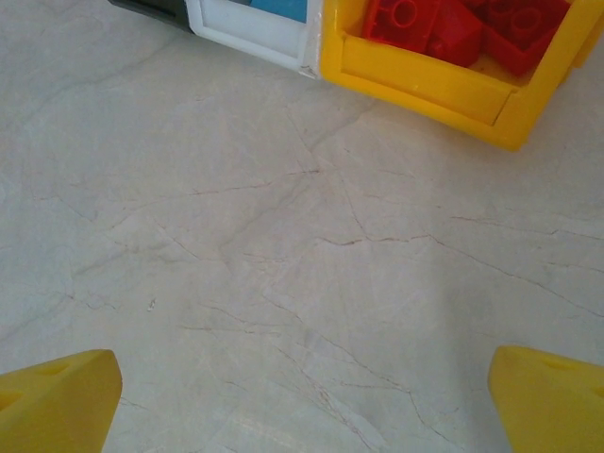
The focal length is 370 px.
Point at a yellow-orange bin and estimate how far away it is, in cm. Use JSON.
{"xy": [495, 106], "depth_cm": 17.2}
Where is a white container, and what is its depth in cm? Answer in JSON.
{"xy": [279, 40], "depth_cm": 22.9}
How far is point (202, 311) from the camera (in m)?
0.259
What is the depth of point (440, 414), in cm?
19.0
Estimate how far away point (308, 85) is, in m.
0.263
